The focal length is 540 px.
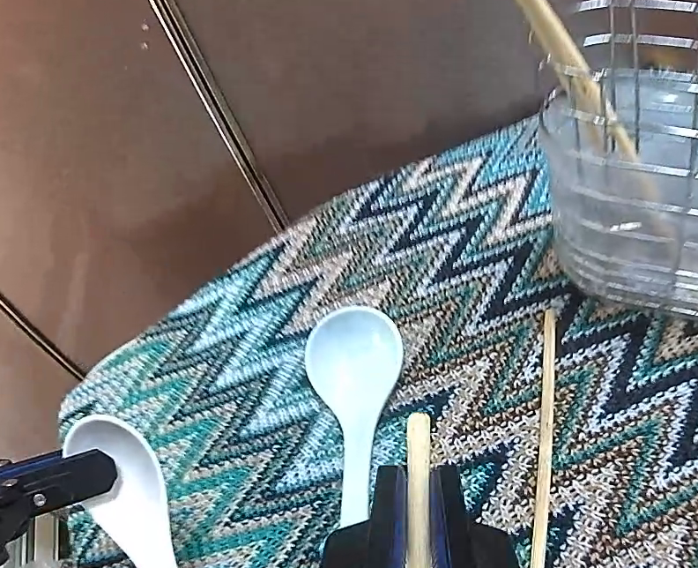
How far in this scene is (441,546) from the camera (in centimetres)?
8.8

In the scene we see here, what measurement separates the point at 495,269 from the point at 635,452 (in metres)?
0.13

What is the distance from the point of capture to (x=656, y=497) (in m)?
0.18

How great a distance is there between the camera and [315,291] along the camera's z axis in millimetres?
326

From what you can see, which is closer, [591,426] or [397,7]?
[591,426]

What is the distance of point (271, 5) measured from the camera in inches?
12.41

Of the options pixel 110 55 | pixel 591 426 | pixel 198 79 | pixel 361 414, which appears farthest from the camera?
pixel 198 79

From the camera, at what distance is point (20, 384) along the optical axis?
482mm

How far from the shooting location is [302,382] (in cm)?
28.3

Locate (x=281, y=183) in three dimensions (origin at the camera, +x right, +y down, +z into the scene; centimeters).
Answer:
(-5.2, -7.8, 41.1)

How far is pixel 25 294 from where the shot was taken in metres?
0.42

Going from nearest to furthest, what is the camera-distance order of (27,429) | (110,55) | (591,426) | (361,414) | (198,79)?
1. (591,426)
2. (361,414)
3. (110,55)
4. (198,79)
5. (27,429)

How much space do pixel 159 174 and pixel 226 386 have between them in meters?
0.18

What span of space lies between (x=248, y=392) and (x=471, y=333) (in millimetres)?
124

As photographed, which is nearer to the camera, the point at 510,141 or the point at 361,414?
the point at 361,414

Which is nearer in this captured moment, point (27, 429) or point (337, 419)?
point (337, 419)

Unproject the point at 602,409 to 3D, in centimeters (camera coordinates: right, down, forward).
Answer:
(11.2, 5.5, 21.8)

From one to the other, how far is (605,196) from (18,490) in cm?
26.0

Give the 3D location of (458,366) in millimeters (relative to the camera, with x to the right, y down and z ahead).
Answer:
(53, 40, 258)

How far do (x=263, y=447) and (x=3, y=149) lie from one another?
11.34 inches

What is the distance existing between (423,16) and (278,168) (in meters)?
0.15

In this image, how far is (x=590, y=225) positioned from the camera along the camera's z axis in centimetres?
22.1

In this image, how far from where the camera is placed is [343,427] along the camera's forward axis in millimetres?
251
